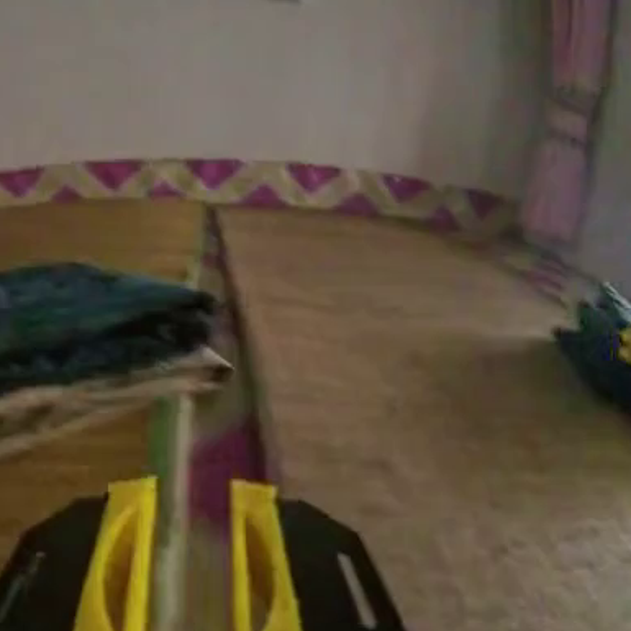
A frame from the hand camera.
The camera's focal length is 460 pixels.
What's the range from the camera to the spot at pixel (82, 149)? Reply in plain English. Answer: I'd estimate 192.3 cm.
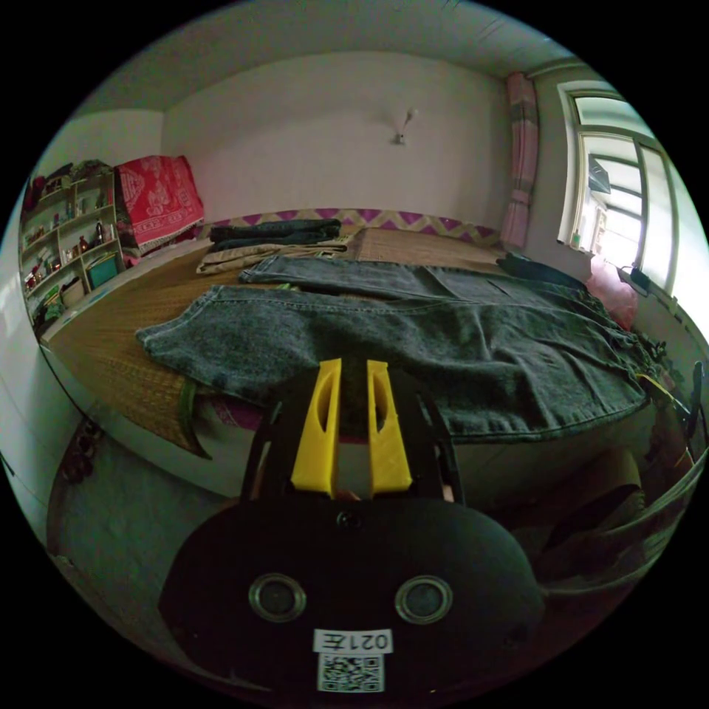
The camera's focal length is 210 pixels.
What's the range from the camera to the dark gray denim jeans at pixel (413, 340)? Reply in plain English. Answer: I'd estimate 26.4 cm.
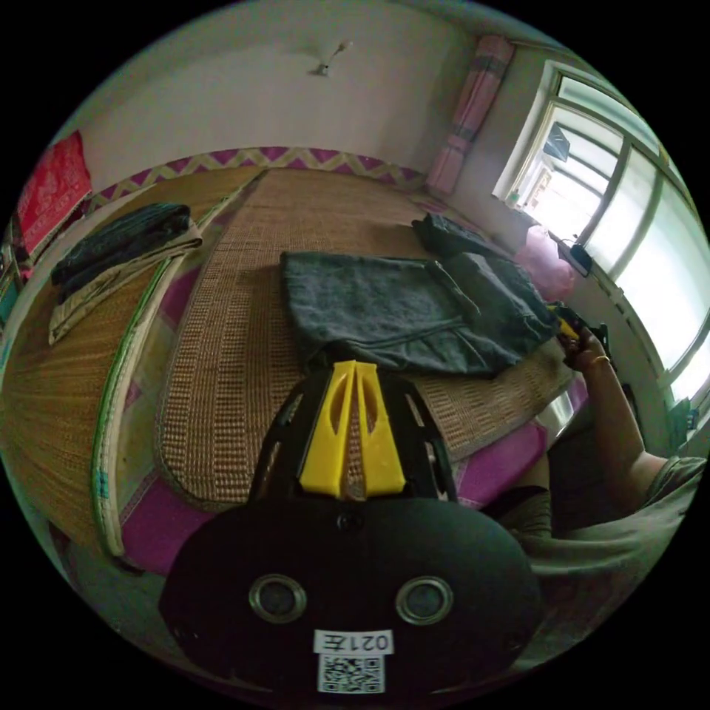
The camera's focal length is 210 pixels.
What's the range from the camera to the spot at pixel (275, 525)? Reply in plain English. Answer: I'd estimate 4.4 cm.
